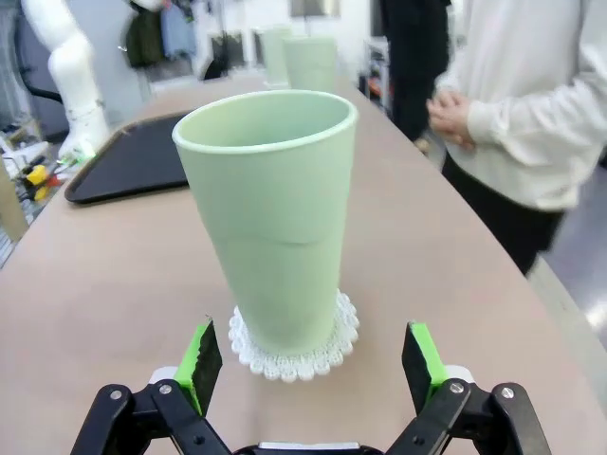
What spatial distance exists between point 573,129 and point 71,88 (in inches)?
43.98

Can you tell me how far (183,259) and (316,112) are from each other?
20.8 cm

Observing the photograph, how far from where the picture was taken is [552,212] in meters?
0.512

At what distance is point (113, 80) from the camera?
11.570 feet

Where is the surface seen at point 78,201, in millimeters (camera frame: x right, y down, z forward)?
(-327, -53, 419)

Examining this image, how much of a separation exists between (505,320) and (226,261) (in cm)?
21.6

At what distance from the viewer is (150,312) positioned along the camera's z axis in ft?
0.884

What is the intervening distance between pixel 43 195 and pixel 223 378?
93.1cm

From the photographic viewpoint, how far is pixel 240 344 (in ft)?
0.796

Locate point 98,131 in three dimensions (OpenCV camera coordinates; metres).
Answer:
(-0.607, -0.314, 0.849)

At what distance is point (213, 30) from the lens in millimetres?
3517

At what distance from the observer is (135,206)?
407 millimetres

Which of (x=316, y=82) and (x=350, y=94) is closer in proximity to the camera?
(x=316, y=82)

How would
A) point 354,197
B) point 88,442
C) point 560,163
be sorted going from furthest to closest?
point 560,163 → point 354,197 → point 88,442

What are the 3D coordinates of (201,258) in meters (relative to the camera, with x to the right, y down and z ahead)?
(-0.100, 0.019, 0.320)

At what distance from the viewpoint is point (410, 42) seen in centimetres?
191.3

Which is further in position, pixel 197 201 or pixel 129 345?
pixel 129 345

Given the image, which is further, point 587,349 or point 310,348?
point 587,349

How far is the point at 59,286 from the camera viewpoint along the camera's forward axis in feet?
0.977

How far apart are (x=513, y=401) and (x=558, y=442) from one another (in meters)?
0.157

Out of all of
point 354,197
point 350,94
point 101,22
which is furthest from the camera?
point 101,22

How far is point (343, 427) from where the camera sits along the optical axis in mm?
189
